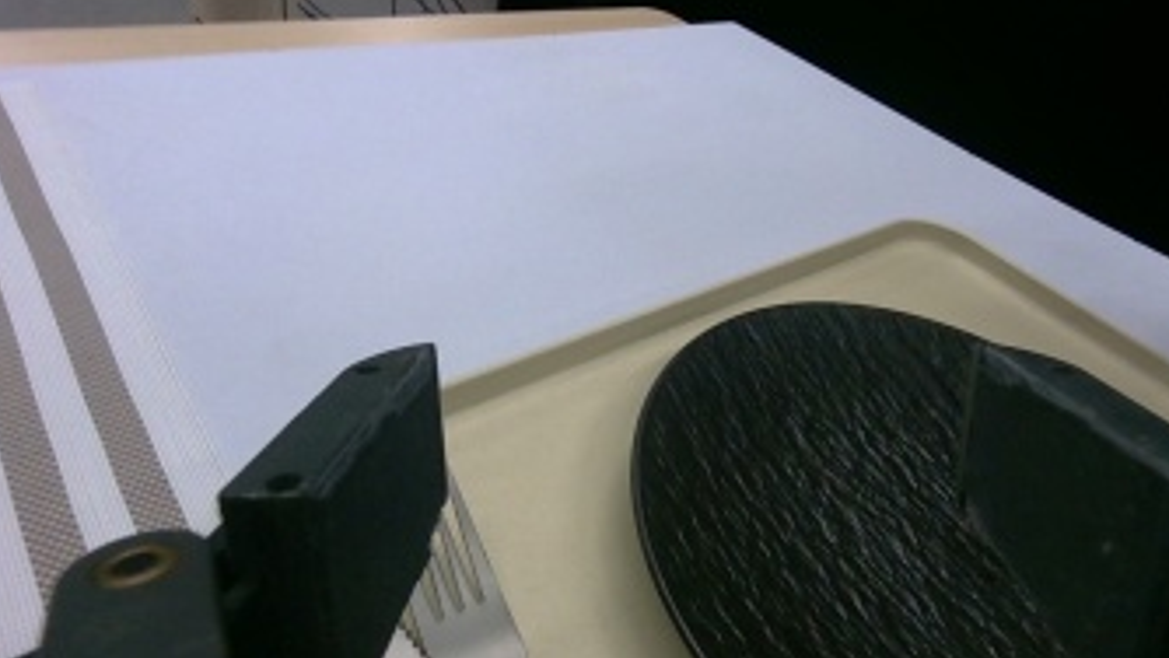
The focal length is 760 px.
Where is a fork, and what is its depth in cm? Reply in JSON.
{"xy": [456, 607], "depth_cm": 20.5}
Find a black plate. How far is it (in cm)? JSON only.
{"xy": [873, 645], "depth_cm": 21.5}
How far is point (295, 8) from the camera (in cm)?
152.2
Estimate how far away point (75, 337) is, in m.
0.250
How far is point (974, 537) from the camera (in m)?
0.257
